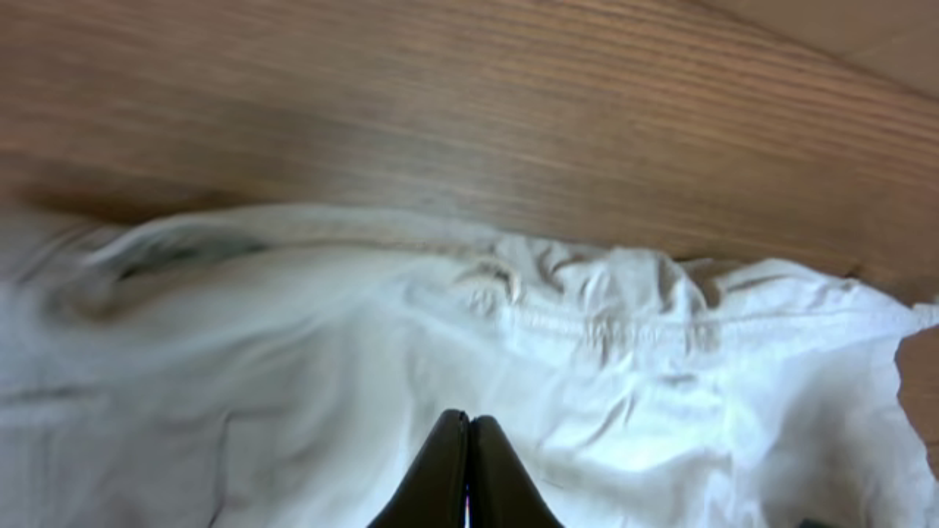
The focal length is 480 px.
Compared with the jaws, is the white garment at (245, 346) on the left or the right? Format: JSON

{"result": "left"}

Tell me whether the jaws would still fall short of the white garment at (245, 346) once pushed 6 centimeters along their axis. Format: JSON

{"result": true}

